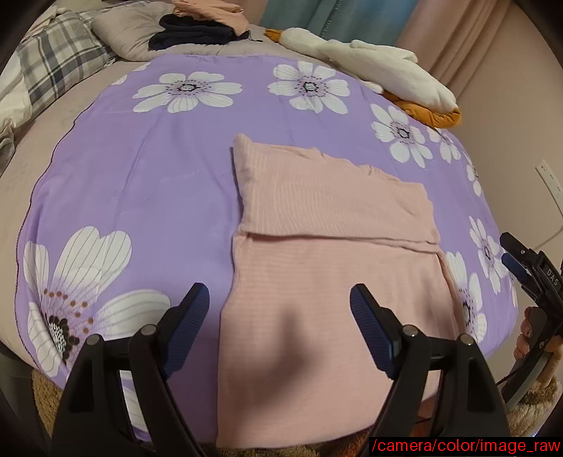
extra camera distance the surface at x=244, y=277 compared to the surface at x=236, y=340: 3.3 centimetres
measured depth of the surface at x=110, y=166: 21.1 centimetres
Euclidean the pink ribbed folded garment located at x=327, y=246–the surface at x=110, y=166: 30.1 centimetres
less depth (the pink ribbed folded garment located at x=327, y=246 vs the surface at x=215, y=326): the surface at x=215, y=326
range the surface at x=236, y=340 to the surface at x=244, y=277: 5.9 centimetres
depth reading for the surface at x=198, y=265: 19.0 centimetres
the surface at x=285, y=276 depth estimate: 20.9 centimetres
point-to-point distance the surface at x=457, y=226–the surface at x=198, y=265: 56.1 centimetres
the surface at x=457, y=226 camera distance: 40.9 centimetres
